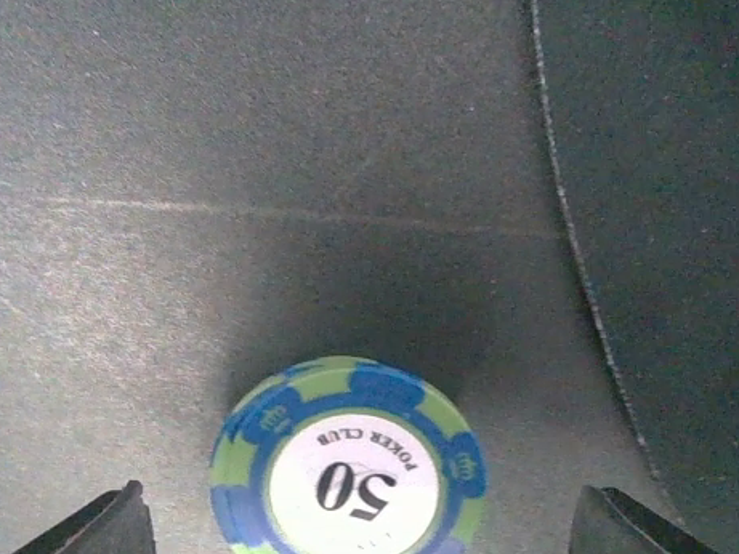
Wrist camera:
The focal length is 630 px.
Judging by eye, the point at (61, 377) is 11.1 cm from the camera.
The straight-line distance between the point at (2, 272) and the point at (472, 546) is 10.0 cm.
The point at (61, 377) lies at a distance from the point at (308, 175) of about 5.8 cm.
The point at (2, 272) has a depth from the camera of 10.7 cm.
The point at (534, 311) is at a depth of 10.9 cm.
